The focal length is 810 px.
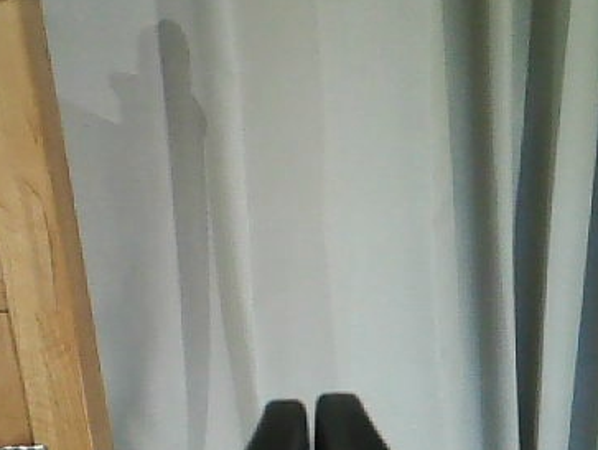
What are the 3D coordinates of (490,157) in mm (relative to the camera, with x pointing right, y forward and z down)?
(222, 948, -78)

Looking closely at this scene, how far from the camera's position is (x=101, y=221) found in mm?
910

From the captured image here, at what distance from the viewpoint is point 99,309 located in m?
0.921

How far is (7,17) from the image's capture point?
70.8 cm

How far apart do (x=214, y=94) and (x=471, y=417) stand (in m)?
0.517

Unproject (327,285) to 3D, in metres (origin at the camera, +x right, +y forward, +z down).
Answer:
(0.032, 0.904, 0.068)

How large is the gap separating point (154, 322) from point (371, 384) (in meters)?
0.258

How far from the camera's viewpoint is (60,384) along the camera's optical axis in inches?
31.84

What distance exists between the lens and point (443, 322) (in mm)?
902

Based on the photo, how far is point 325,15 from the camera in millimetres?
829

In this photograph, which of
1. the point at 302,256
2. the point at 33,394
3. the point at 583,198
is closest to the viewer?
the point at 33,394

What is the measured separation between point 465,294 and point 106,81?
47.6 cm

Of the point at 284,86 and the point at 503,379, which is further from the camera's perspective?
the point at 503,379

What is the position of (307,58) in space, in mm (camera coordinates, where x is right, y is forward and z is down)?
(9, 837, -169)

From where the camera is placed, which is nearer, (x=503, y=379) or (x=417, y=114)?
(x=417, y=114)

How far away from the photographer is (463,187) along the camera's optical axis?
0.951 meters

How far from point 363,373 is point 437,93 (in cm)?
32.0

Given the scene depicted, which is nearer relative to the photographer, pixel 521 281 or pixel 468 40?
pixel 468 40

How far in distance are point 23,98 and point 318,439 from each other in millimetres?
686

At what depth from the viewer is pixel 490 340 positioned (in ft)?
3.335

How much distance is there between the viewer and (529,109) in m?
0.966

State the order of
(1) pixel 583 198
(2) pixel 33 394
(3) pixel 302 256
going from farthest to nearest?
(1) pixel 583 198 > (3) pixel 302 256 > (2) pixel 33 394

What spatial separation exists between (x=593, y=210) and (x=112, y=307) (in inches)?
23.33
